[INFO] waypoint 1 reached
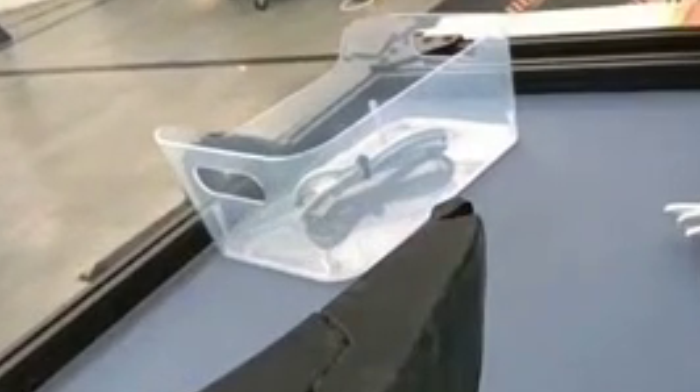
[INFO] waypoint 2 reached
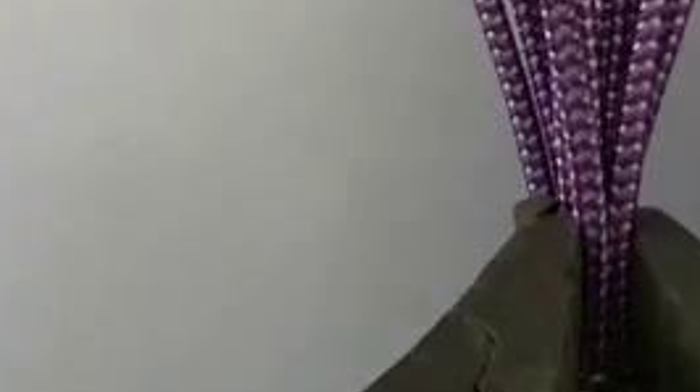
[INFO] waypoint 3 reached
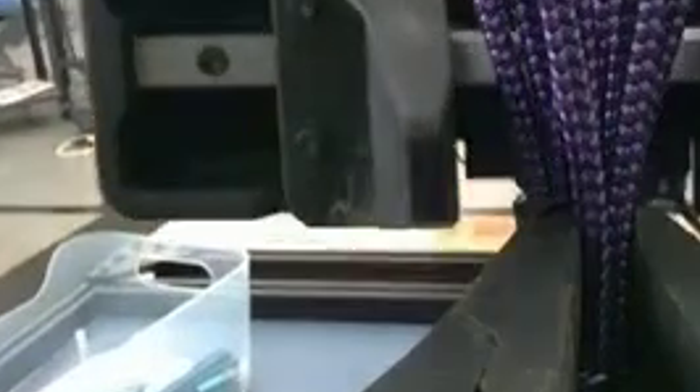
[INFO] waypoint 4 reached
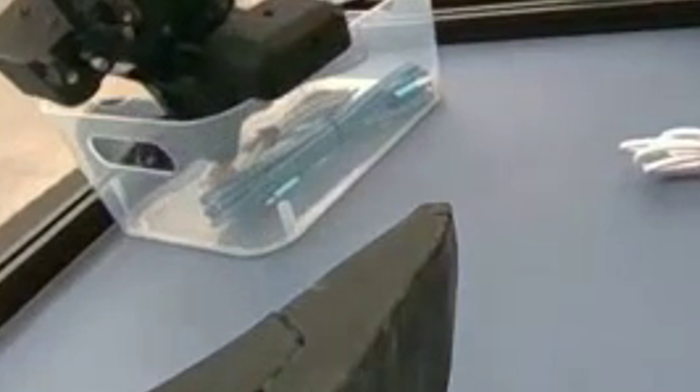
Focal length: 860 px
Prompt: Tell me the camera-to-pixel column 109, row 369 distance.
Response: 407 mm

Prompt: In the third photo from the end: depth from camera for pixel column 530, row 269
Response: 84 mm

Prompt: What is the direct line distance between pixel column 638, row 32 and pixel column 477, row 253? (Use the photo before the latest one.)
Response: 528 mm

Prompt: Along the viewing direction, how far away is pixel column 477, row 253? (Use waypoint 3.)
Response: 620 mm

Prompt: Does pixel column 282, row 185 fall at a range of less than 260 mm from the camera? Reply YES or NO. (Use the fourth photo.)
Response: NO

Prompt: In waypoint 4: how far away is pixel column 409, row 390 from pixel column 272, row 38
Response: 326 mm

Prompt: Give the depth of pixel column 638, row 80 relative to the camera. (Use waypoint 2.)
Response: 96 mm

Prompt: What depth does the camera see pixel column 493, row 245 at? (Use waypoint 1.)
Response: 459 mm

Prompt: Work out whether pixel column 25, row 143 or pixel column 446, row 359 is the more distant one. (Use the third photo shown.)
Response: pixel column 25, row 143

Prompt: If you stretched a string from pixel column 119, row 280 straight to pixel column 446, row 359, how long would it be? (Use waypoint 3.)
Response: 552 mm

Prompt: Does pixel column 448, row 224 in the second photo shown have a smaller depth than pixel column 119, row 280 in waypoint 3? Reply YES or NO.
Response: YES

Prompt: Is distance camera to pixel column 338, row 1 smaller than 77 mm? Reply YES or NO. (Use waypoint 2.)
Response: NO

